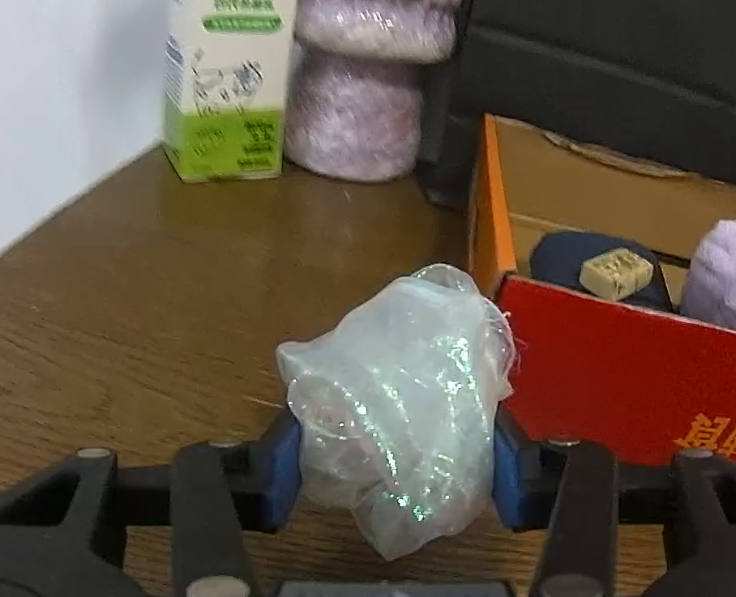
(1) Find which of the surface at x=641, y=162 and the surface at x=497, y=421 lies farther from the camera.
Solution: the surface at x=641, y=162
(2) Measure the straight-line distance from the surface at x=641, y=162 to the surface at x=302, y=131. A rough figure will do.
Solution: around 238 millimeters
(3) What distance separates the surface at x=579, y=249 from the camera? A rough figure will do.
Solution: around 299 millimeters
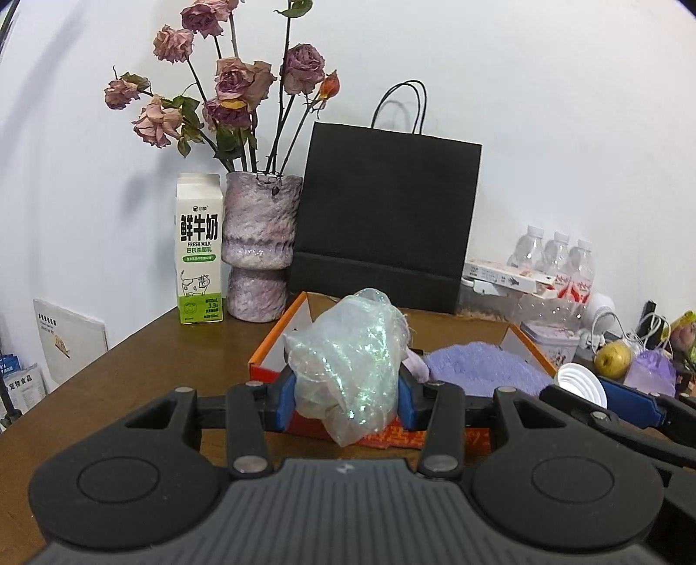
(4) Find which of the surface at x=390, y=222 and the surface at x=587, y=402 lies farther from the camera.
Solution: the surface at x=390, y=222
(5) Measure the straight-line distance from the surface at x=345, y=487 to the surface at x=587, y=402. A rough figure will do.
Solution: around 134 millimeters
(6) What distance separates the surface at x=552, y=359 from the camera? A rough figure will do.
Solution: around 447 millimeters
